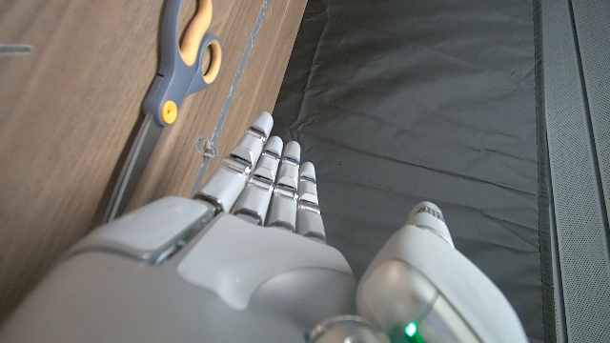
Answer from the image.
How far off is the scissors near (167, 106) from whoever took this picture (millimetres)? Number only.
158

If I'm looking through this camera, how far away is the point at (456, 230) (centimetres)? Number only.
56.9

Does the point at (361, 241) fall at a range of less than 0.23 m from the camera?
Nope

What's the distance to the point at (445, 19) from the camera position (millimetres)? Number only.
718

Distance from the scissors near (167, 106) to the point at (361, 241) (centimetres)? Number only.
48.9

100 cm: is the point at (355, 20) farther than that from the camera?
Nope

